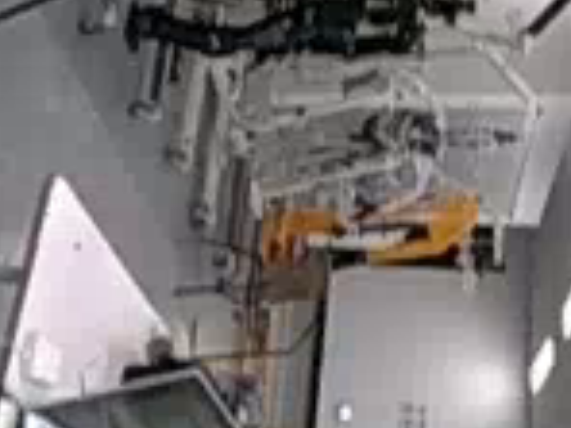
Which object has the greater depth, the spot at (167, 240) or the spot at (109, 325)?
Answer: the spot at (167, 240)
What depth would a depth sensor at the camera report for the spot at (194, 271)?
Answer: about 4.65 m
Can you tell how far the spot at (198, 391) is from the camera?
Answer: about 1.11 m
Give me the range from the camera to the spot at (507, 364).
Answer: about 8.15 m
As seen in the photo, which lies farther from the camera: the spot at (241, 117) or the spot at (422, 40)?
Answer: the spot at (241, 117)
How far is it from the spot at (422, 40) over to the spot at (167, 240)?
Answer: about 1.57 m
